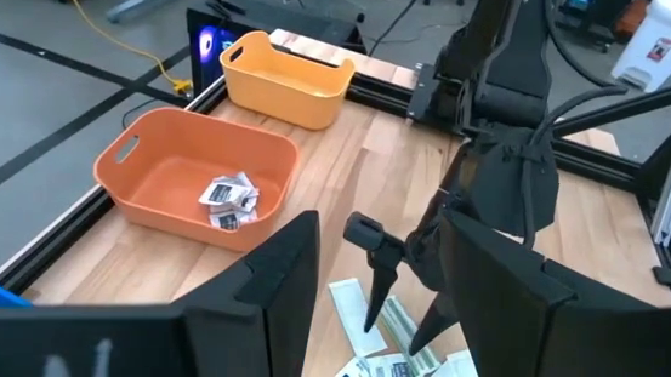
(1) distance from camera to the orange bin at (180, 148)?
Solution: Close to 0.529 m.
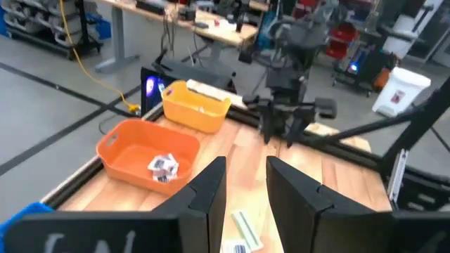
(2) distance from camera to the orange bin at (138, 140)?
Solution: Close to 0.585 m.
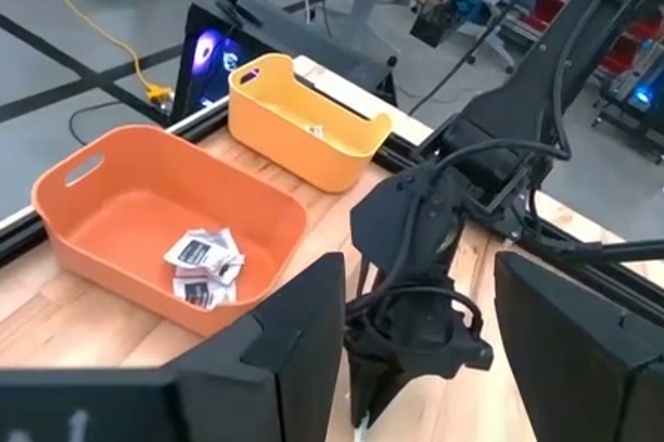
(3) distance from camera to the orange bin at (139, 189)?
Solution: Close to 0.487 m.
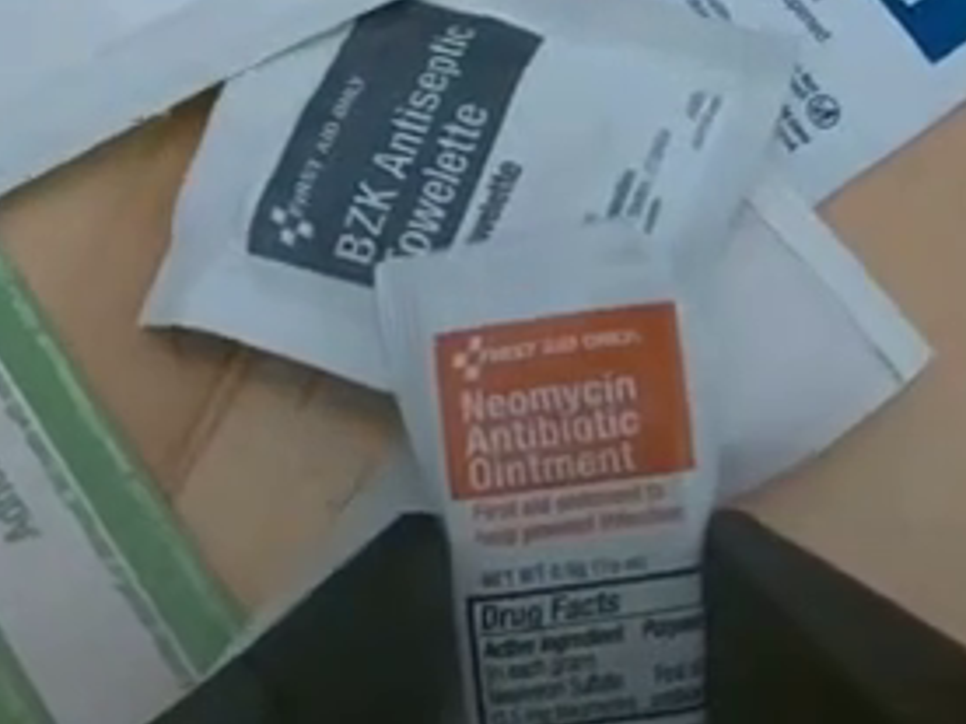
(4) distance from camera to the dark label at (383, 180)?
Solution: Close to 0.117 m.
